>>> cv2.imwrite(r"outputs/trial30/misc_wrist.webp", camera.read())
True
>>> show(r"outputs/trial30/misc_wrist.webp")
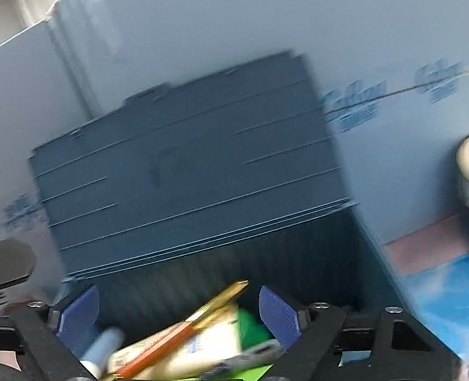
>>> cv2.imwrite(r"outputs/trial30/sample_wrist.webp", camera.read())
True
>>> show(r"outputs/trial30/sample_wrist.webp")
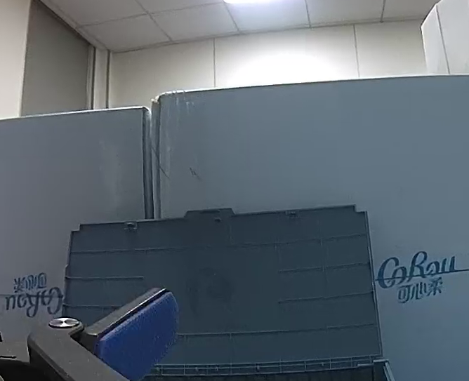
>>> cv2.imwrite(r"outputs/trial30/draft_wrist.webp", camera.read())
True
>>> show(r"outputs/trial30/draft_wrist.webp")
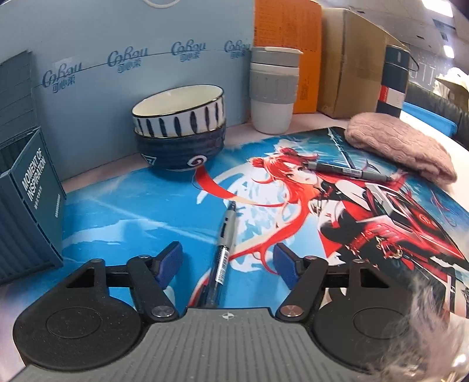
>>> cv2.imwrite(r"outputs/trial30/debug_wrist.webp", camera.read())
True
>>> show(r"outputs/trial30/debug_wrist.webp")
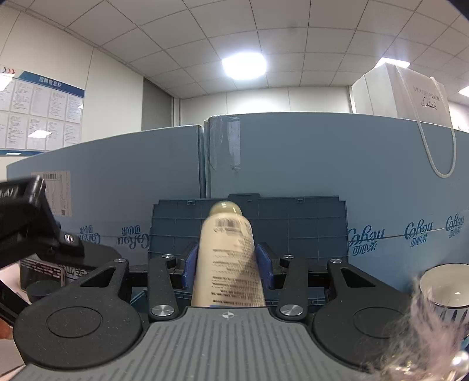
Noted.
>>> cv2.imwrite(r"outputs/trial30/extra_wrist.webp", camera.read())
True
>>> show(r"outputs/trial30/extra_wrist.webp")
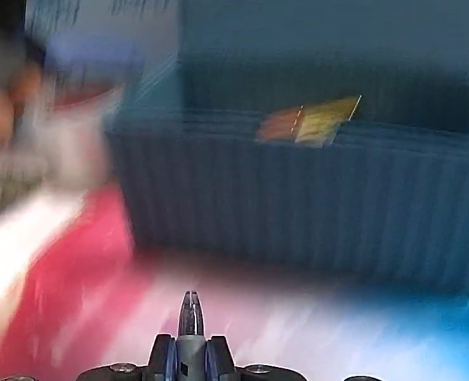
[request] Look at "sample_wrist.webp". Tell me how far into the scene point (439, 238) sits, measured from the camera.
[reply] 32.6 cm
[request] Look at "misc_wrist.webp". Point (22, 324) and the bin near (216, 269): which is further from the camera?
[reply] the bin near (216, 269)
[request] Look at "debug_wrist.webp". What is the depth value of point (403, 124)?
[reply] 18.3 cm
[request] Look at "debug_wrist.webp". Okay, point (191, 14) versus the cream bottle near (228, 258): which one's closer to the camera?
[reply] the cream bottle near (228, 258)
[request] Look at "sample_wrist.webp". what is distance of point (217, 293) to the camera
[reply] 31.9 cm
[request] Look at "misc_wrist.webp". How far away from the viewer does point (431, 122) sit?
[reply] 22.1 cm
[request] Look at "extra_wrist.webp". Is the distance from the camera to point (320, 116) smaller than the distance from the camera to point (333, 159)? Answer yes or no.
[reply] no
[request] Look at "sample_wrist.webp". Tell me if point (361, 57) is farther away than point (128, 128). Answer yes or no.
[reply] yes
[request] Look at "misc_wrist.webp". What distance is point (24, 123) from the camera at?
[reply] 20.8 cm
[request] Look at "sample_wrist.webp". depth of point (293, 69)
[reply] 412.2 cm
